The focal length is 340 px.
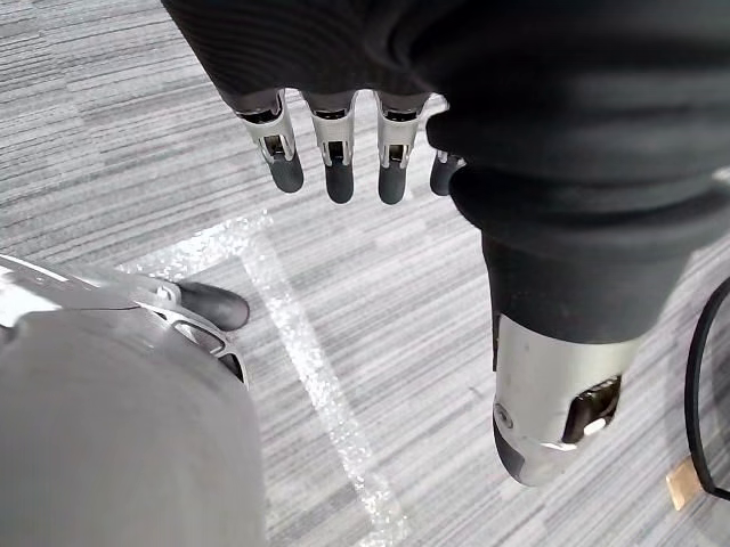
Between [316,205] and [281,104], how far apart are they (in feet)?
1.501

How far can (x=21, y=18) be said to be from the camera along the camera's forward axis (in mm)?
456

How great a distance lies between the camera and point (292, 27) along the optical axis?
69 millimetres

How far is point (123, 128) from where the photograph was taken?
493 mm

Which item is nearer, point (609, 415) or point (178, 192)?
point (609, 415)

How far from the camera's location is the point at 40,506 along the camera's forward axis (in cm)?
11.2

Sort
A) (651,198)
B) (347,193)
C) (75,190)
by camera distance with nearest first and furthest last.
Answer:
(651,198)
(347,193)
(75,190)

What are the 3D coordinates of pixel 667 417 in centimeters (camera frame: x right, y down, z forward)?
(64.9, 29.9, 76.2)

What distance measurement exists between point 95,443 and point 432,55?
0.606 feet

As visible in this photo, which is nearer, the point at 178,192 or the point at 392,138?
the point at 392,138

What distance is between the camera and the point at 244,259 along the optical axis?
1.752 feet

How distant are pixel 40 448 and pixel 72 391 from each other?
0.112 ft

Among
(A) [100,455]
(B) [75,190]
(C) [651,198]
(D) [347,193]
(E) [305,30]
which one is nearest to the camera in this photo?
(C) [651,198]

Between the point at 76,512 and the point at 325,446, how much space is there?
1.591 feet

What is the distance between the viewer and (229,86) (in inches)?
3.76

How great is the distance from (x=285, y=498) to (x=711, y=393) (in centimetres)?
95.2

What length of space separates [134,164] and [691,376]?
1153 mm

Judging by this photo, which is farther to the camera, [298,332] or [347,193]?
[298,332]

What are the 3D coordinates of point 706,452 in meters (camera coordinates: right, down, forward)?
(0.763, 0.392, 0.784)

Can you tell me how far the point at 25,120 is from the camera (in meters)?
0.458

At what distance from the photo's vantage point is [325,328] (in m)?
0.573

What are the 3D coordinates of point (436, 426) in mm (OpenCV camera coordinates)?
(110, 261, 624)

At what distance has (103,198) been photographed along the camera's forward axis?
0.482m
